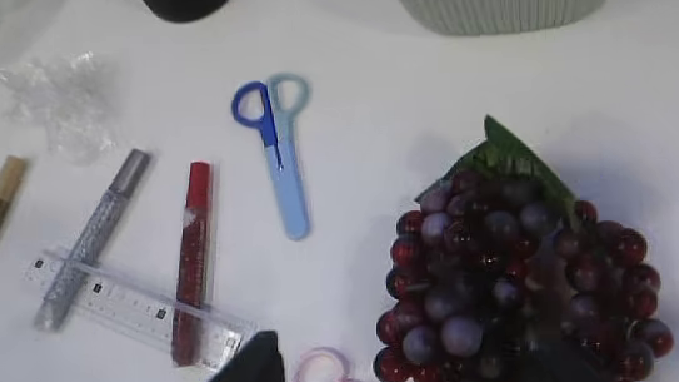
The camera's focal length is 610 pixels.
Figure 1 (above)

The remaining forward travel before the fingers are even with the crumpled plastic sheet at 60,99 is 36.6 cm.
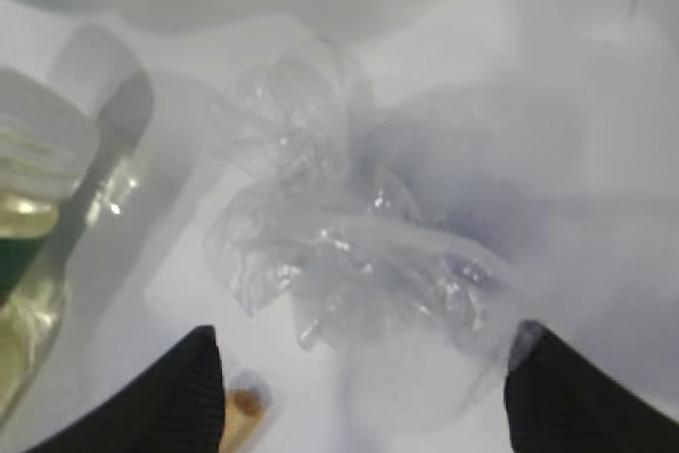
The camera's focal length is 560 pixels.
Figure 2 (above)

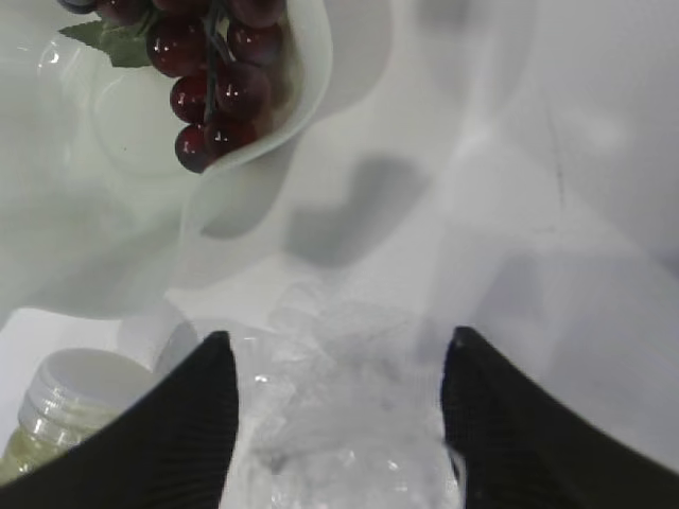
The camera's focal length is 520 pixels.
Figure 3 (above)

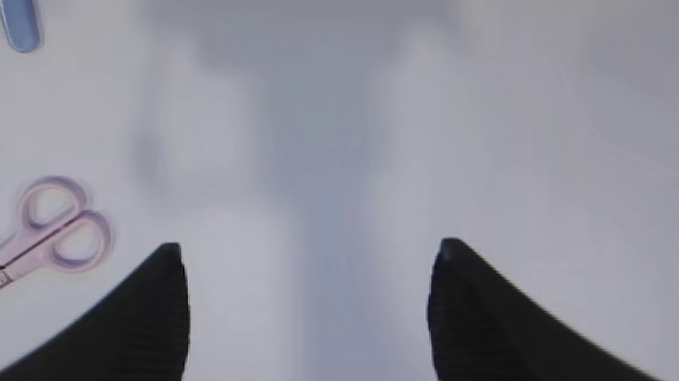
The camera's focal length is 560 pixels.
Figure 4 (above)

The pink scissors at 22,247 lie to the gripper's left.
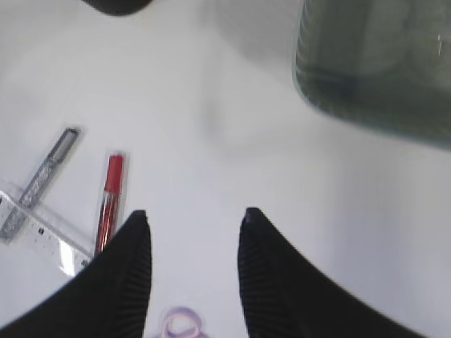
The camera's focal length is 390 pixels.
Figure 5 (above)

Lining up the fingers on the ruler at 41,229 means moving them 13.9 cm to the left and 16.0 cm down.
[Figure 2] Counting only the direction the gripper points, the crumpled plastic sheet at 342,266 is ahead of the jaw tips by 3.8 cm.
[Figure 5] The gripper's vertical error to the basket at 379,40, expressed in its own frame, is 1.4 cm up.
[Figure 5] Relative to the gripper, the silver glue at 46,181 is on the left.
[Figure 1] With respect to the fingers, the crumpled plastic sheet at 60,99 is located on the left.
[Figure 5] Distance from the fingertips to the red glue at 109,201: 24.4 cm.
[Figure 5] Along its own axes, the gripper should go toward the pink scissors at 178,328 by 1.0 cm to the left and 22.5 cm down.
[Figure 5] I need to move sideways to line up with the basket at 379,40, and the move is 15.1 cm to the right.
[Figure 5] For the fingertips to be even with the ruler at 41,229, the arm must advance 20.9 cm.
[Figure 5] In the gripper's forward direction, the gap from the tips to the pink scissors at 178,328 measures 14.9 cm.
